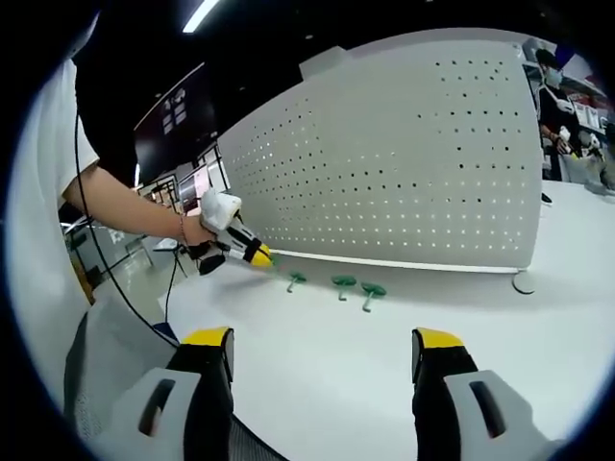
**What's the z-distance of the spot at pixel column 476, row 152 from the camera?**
20.2 centimetres

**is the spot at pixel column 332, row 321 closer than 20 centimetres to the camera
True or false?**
False

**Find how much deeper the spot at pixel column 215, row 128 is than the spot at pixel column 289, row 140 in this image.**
21.9 centimetres

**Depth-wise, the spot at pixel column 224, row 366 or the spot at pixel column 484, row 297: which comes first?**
The spot at pixel column 224, row 366

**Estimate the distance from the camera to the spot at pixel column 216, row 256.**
62.2 centimetres

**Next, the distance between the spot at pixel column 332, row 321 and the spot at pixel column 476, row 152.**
32.4 centimetres

